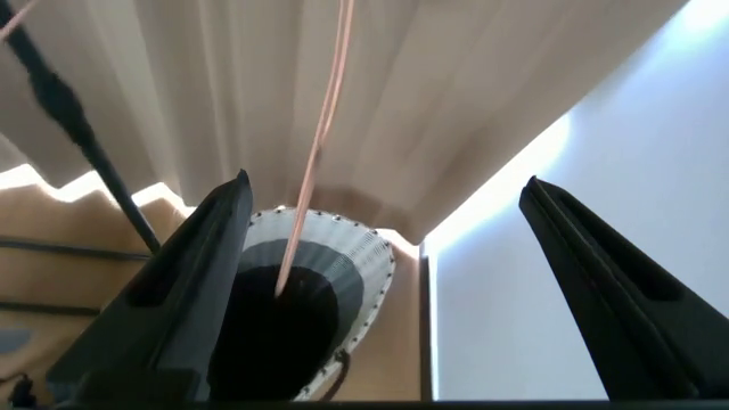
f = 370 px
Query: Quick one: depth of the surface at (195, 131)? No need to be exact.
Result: 86 cm or so.
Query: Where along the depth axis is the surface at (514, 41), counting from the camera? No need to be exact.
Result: Roughly 64 cm from the viewpoint.
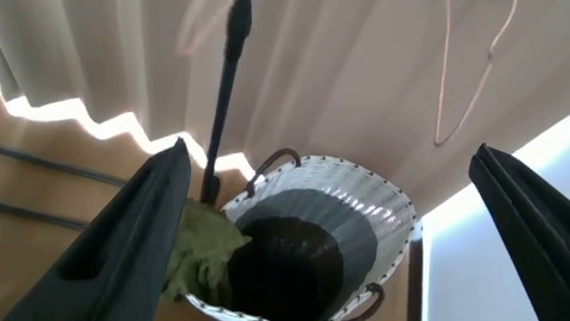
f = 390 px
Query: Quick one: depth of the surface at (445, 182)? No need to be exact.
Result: 110 cm or so.
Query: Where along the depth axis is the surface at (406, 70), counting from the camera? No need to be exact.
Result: Roughly 91 cm from the viewpoint.
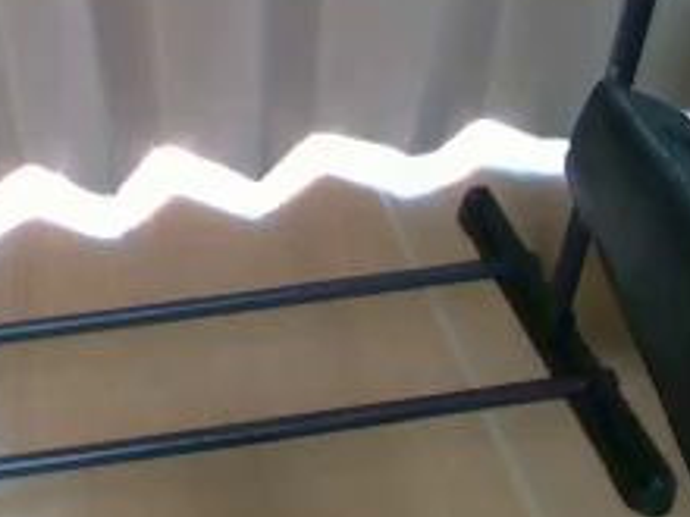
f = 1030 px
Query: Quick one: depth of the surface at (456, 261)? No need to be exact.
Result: 114 cm or so.
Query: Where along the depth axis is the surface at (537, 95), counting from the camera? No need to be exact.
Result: Roughly 121 cm from the viewpoint.
